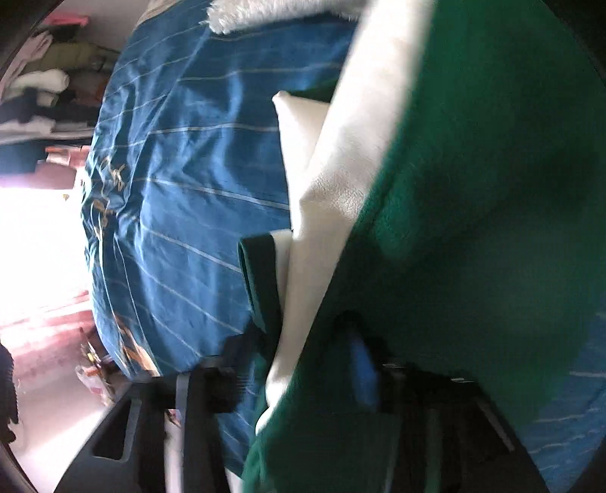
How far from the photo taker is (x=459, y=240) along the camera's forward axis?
0.09m

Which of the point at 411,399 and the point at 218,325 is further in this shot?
the point at 218,325

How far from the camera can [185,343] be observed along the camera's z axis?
219 millimetres

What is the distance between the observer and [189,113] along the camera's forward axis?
173 mm

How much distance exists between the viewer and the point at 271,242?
93 millimetres

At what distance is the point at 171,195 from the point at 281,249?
0.515ft

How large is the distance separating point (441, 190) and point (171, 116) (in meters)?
0.24

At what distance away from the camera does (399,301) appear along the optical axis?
0.343ft

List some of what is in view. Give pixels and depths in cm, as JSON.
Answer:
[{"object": "white sleeve", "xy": [341, 170], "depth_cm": 8.8}, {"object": "green cuff", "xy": [261, 280], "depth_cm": 9.2}, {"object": "blue bedcover", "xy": [181, 170], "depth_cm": 18.3}, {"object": "green jacket", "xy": [473, 227], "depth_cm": 8.7}]

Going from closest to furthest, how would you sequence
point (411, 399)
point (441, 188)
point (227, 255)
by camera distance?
point (411, 399)
point (441, 188)
point (227, 255)

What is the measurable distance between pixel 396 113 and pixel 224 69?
172mm

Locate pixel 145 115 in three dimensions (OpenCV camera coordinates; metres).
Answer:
(-0.179, -0.156, 0.193)

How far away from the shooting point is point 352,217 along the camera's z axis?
3.52 inches

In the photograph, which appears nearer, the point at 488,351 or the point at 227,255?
the point at 488,351

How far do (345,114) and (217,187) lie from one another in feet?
0.40

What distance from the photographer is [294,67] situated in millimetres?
136

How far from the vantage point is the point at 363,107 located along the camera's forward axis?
7.7 centimetres

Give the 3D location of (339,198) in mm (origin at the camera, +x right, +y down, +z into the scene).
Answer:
(15, -21, 90)
